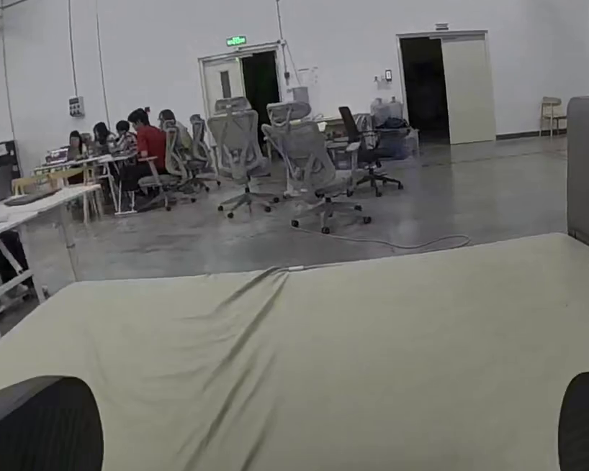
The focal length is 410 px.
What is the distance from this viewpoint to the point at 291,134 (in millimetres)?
2967

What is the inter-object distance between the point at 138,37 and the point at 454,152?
580.6cm

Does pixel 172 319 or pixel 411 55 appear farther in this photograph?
pixel 411 55

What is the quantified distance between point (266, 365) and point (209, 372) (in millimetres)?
135

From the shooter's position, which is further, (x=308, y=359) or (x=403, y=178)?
(x=403, y=178)

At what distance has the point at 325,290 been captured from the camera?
49.61 inches

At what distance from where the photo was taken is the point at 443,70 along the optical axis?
6.34 metres

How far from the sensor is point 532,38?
232.47 inches

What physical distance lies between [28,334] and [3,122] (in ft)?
27.30

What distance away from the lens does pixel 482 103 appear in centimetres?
644.6

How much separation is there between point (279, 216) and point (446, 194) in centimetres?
170.3

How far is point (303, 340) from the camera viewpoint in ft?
3.33

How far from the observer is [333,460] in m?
0.64

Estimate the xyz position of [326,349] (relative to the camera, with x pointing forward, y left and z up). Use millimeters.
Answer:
(963, -73, -274)

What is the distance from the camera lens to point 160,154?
15.657ft

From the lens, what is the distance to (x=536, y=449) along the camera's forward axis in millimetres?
551

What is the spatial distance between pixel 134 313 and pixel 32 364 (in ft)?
1.22

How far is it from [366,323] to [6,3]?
9.40 metres

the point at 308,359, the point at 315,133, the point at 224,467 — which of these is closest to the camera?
the point at 224,467

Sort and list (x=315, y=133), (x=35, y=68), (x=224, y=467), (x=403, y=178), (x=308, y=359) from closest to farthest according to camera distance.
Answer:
(x=224, y=467), (x=308, y=359), (x=315, y=133), (x=403, y=178), (x=35, y=68)

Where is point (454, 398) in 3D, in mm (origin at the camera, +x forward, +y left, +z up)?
(724, -302, -326)

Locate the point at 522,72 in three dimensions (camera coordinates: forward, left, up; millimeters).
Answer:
(6153, -4081, 2861)

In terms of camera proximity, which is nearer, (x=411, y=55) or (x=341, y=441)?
(x=341, y=441)
